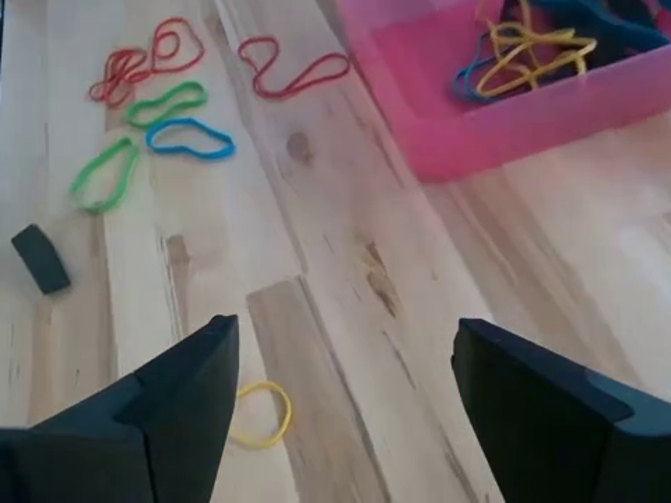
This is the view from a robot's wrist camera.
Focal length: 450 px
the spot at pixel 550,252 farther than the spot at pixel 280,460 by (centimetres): 3.8
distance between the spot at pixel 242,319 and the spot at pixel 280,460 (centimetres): 8.4
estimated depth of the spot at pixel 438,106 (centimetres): 33.8
